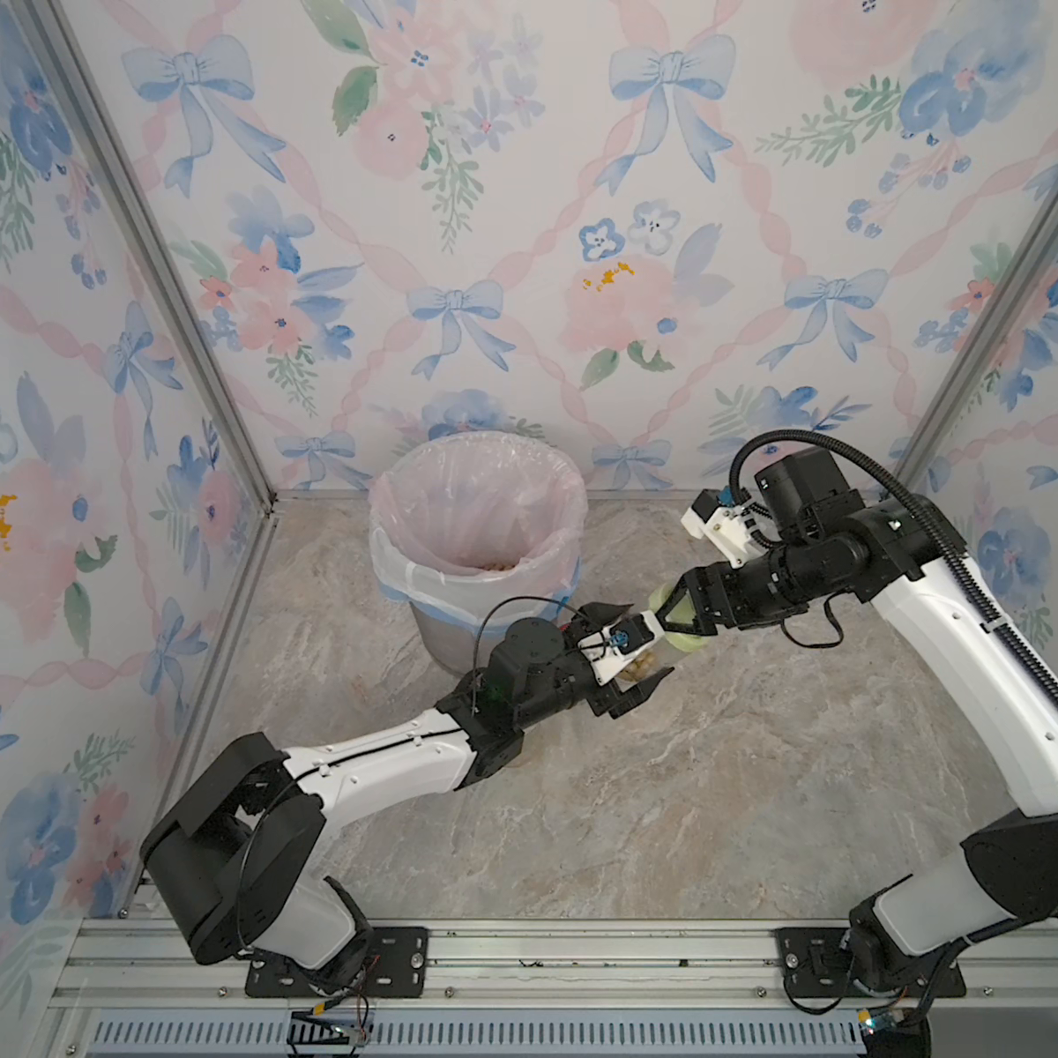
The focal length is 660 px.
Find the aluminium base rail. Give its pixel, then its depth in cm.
(567, 993), 76.0 cm
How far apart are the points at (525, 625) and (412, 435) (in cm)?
63.2
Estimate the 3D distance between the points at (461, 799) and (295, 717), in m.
0.278
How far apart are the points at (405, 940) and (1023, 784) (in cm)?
65.5
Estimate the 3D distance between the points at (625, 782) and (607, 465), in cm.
58.1
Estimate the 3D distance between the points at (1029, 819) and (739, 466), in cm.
35.7
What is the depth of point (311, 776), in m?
0.479
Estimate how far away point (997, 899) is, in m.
0.480
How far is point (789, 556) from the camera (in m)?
0.600
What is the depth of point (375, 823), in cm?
86.3
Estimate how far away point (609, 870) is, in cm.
82.6
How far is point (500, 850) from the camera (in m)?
0.840
